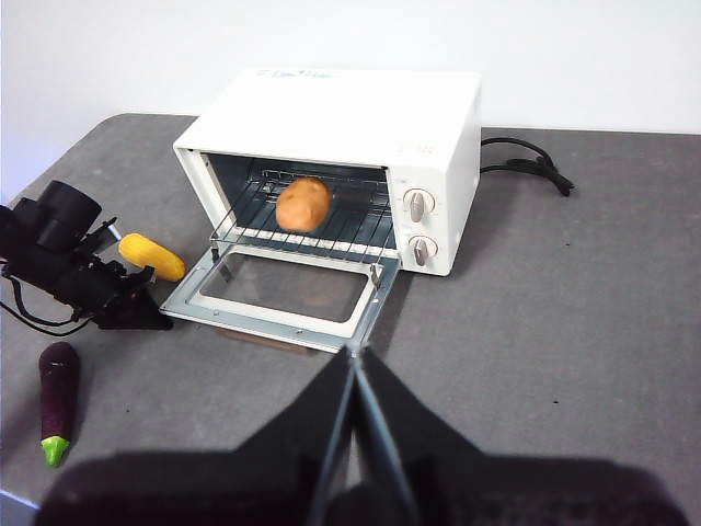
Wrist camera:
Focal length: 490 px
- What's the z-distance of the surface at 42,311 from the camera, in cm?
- 74.4 centimetres
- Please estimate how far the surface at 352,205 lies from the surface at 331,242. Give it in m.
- 0.068 metres
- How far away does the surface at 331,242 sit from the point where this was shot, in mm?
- 697 millimetres
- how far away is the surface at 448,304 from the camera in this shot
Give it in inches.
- 25.7 inches
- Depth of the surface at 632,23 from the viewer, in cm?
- 72.4 centimetres
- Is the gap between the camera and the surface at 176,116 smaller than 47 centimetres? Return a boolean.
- false
